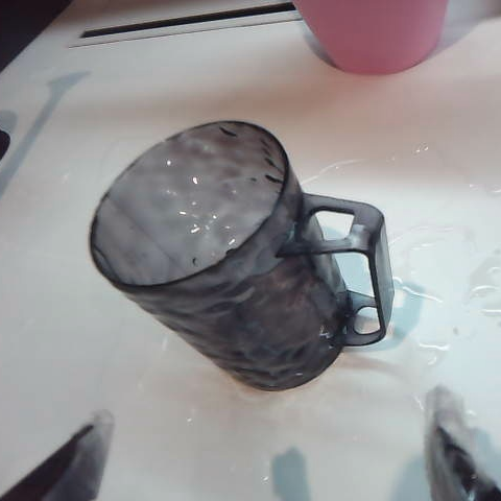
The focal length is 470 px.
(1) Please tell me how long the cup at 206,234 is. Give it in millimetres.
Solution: around 125 mm
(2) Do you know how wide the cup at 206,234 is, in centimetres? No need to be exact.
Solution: I'd put it at 7 cm.
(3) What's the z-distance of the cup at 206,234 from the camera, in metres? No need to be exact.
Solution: Roughly 0.22 m.
